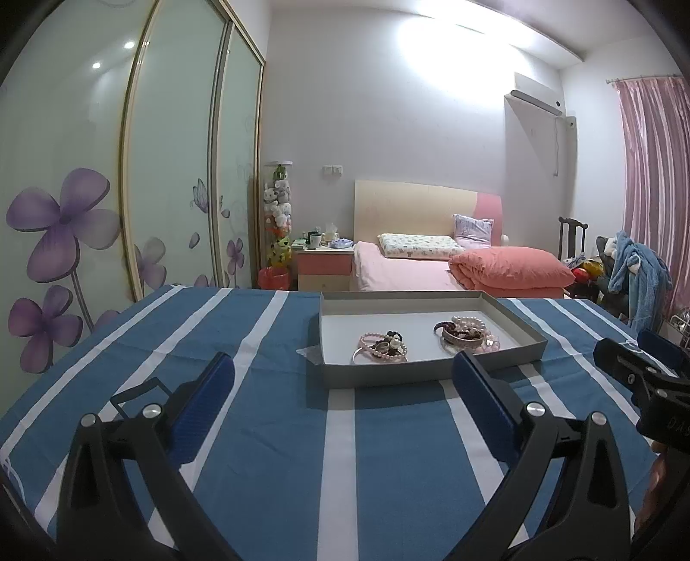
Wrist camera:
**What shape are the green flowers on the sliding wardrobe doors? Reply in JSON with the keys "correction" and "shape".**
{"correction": "The flowers are purple, not green.", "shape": "rounded petals on thin stems"}

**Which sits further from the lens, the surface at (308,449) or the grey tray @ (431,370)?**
I think the grey tray @ (431,370).

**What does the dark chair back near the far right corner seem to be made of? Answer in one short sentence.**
It seems to be made of dark wood.

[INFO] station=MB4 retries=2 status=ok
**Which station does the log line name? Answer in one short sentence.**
The log line names station MB4.

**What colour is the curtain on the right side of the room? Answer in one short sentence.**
The curtain is pink.

